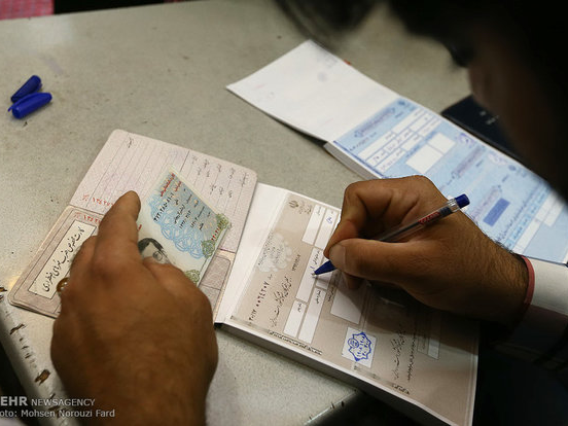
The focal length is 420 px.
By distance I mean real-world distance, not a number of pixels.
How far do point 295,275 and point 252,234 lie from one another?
0.09 meters

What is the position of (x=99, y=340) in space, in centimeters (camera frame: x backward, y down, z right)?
(-40, 12, -17)

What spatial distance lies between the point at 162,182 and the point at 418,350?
393 millimetres

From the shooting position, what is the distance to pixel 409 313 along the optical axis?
0.54 metres

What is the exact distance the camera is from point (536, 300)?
547mm

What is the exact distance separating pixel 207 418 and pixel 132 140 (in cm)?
42

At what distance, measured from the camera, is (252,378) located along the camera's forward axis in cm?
48

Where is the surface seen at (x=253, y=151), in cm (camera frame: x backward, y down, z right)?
(-73, -11, -5)

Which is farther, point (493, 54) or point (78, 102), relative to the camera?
point (78, 102)

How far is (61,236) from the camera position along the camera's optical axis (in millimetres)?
546

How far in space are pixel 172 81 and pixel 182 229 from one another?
0.39m

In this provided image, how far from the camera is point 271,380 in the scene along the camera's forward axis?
0.48 meters

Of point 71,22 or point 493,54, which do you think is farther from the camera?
point 71,22

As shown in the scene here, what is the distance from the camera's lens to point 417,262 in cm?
49

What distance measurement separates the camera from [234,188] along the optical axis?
2.11 feet

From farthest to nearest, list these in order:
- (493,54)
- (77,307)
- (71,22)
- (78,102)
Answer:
(71,22)
(78,102)
(77,307)
(493,54)

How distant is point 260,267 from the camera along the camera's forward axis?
22.0 inches

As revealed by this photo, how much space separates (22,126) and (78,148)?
11 cm

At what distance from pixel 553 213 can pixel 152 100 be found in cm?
73

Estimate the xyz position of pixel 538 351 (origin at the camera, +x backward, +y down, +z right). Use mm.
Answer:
(-570, 190, 350)

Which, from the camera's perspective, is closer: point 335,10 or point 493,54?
point 493,54

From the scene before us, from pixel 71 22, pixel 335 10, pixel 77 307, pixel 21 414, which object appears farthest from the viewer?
pixel 71 22

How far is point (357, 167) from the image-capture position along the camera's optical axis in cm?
73
